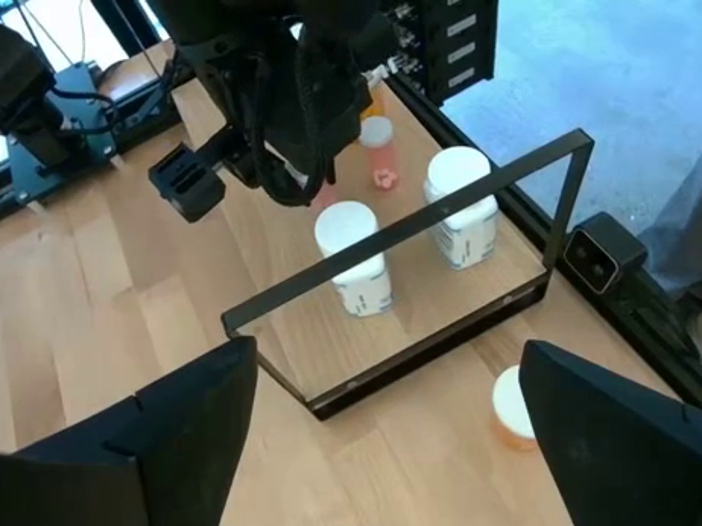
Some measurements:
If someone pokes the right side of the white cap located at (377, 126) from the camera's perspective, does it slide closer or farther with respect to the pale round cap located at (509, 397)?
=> farther
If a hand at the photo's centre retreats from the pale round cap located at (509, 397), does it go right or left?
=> left
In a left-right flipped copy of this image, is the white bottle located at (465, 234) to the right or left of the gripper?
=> left
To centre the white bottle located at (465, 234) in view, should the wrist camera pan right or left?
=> right
